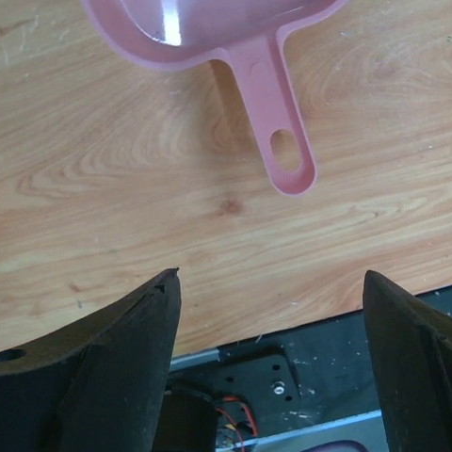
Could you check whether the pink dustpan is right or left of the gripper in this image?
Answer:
left
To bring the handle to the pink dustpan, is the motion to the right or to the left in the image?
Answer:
left
